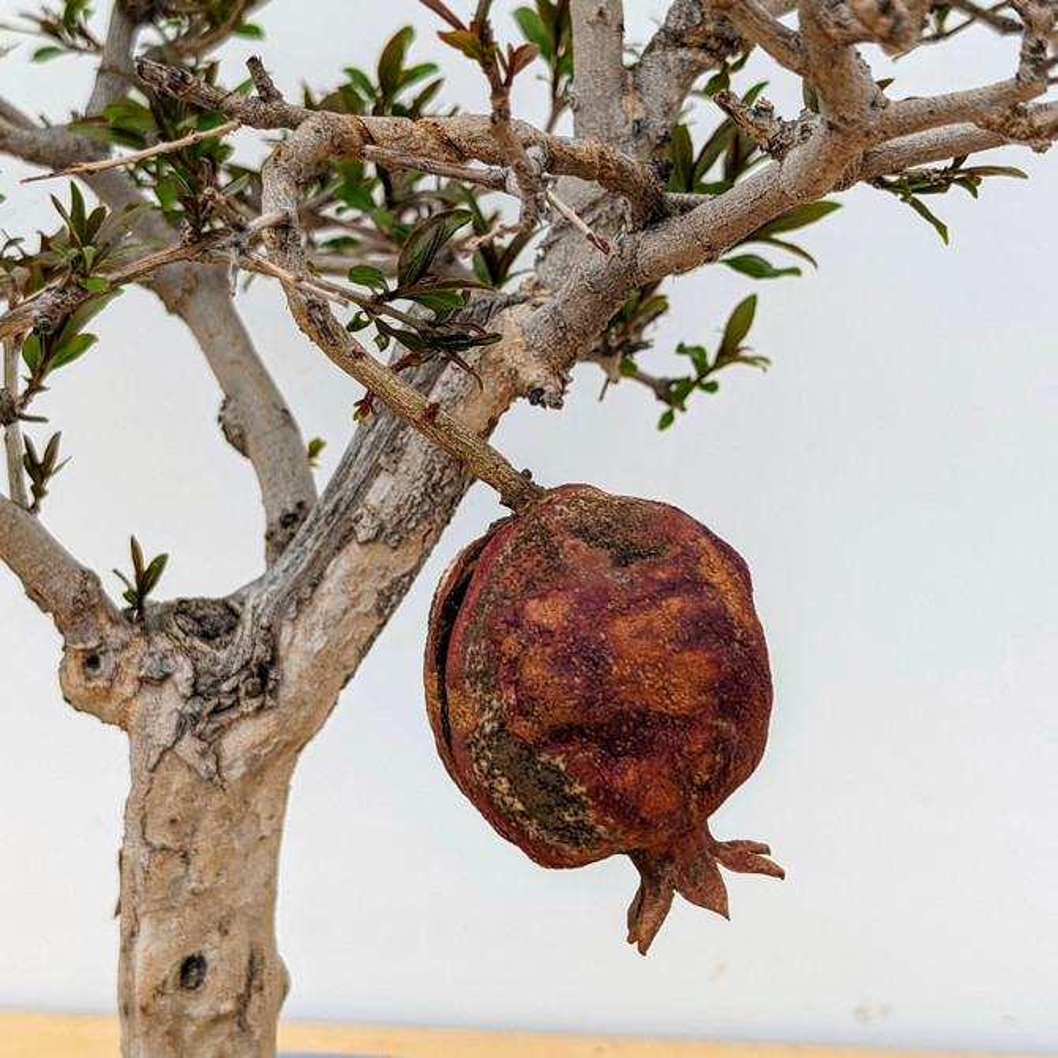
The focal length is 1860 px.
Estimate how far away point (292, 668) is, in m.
0.379
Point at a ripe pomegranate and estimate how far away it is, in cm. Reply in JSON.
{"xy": [604, 690], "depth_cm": 28.2}
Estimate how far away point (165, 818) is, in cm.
38.1
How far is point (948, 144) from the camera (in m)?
0.290
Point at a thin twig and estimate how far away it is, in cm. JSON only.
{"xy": [138, 155], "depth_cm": 26.4}
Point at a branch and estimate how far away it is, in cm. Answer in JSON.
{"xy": [425, 136], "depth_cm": 28.6}
